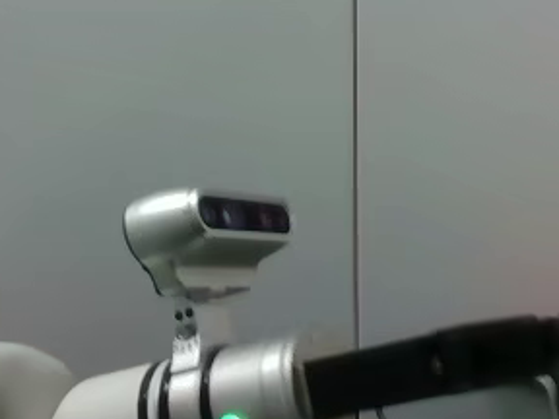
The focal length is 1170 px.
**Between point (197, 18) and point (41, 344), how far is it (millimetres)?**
~223 mm

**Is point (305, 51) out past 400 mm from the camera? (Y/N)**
Y

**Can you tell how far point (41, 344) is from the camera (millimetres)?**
~737 mm

